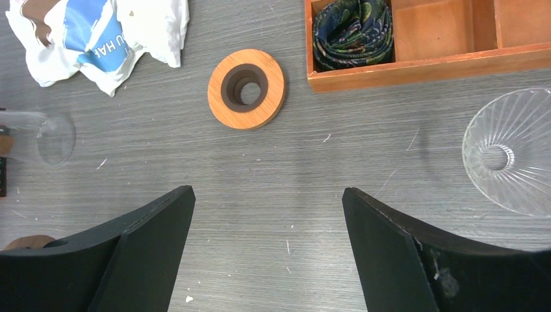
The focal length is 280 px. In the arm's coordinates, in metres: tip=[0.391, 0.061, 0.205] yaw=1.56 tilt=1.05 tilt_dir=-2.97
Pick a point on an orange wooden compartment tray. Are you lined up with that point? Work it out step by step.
Orange wooden compartment tray: at (464, 38)
Where the gripper would land, going straight down: (317, 198)
Gap right in the image: about 0.161 m
Gap up in the image: about 0.166 m
Image right, in the arm's axes = (cos(yaw), sin(yaw)) = (cos(1.56), sin(1.56)) = (0.011, 1.000)
Image up, in the arm's axes = (-sin(yaw), cos(yaw)) = (-1.000, 0.011)
Move = gap right * image right + gap up * image up = 0.161 * (0.011, 1.000) + 0.166 * (-1.000, 0.011) = (-0.164, 0.163) m
Goal = tip + move = (0.391, 0.061) + (-0.164, 0.163) = (0.227, 0.224) m
Distance to move = sqrt((-0.164)^2 + 0.163^2) = 0.231 m
Lined up (within 0.02 m)? 0.231 >= 0.02, so no
